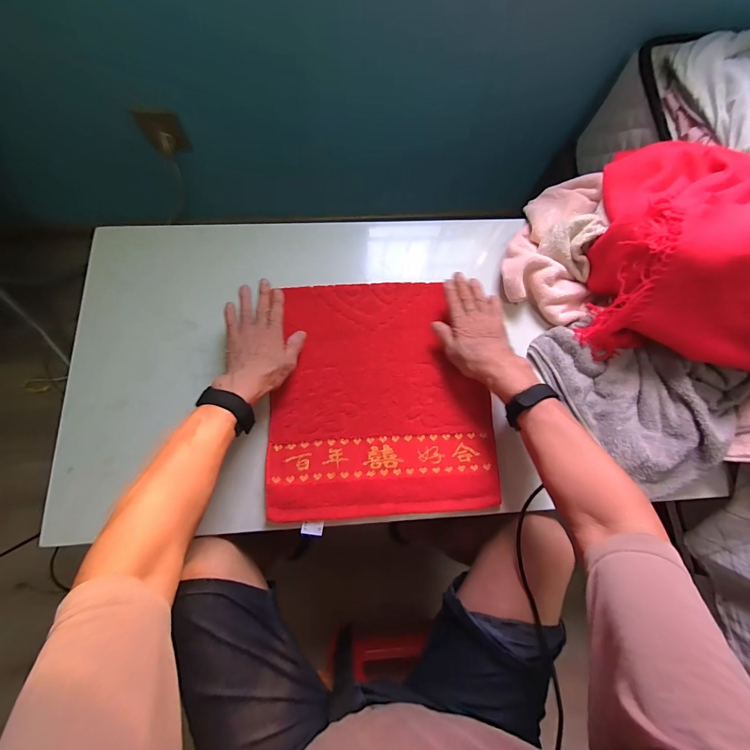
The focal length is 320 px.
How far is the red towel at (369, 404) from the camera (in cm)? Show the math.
Edge pixels: (382, 283), (382, 516)
True size ~ 35.4 cm
Size in the image = 516 - 283 = 233 px
Distance = focal length * true size / size in the image = 320 * 35.4 / 233 = 48.6 cm
